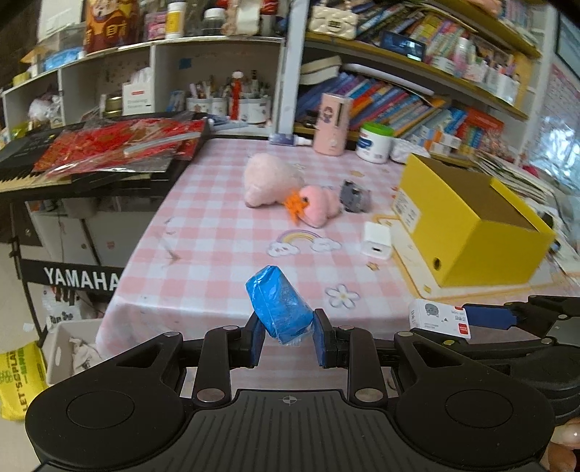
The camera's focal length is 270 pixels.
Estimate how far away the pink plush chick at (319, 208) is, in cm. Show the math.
Actual size: about 6.3 cm
Edge pixels: (319, 186), (320, 226)
Size in pixels = sqrt((320 - 319)^2 + (226 - 186)^2) = 40 px
Depth = focal length * actual size / size in pixels = 270 * 6.3 / 40 = 42.5 cm
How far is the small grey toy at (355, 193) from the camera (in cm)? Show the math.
Actual size: about 5.0 cm
Edge pixels: (355, 183), (355, 212)
Size in pixels = 212 - 183 = 29 px
Depth = focal length * actual size / size in pixels = 270 * 5.0 / 29 = 46.6 cm
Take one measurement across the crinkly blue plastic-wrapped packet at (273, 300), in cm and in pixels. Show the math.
Actual size: about 4.1 cm
Edge pixels: (254, 275), (301, 335)
Size in pixels = sqrt((301 - 254)^2 + (335 - 275)^2) = 76 px
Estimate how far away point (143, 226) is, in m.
0.99
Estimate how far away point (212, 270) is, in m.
0.32
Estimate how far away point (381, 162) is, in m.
0.70
